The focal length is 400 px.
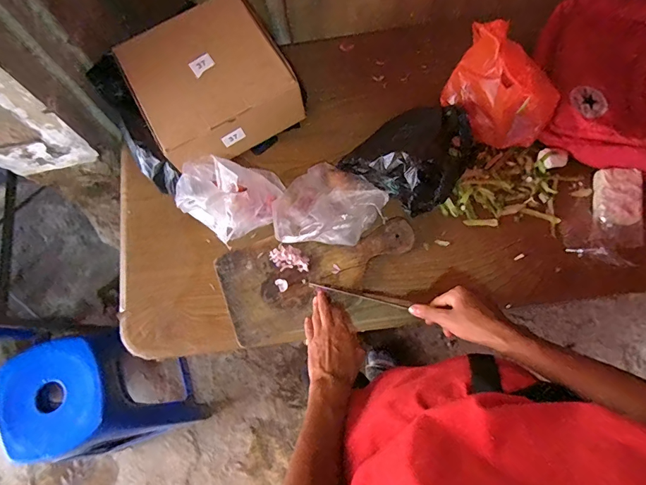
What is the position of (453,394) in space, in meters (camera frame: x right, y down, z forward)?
(0.142, 0.165, 0.431)

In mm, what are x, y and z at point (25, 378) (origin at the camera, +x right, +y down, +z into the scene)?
(-680, 312, 912)

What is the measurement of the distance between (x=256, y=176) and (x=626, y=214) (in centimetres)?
64.3

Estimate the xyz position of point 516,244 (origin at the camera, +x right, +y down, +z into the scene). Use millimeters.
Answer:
(349, 3, 719)

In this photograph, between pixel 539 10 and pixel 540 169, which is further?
pixel 539 10

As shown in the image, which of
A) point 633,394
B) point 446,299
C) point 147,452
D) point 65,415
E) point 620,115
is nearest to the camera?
point 633,394

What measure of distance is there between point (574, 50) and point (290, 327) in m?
0.76

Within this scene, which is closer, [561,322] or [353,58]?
[353,58]

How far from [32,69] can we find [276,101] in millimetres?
381

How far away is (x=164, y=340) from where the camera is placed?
69.9 cm

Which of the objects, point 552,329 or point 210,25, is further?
point 552,329

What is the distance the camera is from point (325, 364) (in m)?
0.56

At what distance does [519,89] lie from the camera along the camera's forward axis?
600 mm

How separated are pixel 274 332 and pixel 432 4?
2.691 feet

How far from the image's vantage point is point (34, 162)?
76.8 cm

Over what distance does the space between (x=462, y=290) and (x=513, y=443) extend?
0.27 meters

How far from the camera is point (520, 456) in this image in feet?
1.00

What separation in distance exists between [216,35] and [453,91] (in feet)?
1.45

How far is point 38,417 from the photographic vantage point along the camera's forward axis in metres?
0.89

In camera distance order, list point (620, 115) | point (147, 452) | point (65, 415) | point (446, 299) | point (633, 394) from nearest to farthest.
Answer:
point (633, 394) → point (446, 299) → point (620, 115) → point (65, 415) → point (147, 452)

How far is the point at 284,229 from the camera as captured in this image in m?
0.61

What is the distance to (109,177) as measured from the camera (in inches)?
34.57

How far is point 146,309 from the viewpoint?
0.72 meters
